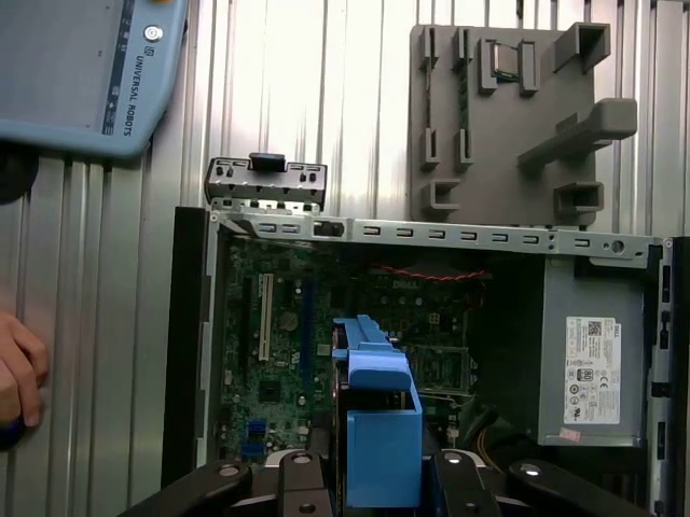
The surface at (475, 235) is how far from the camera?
289 mm.
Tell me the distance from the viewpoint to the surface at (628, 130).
330 mm.
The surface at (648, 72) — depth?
490 mm.
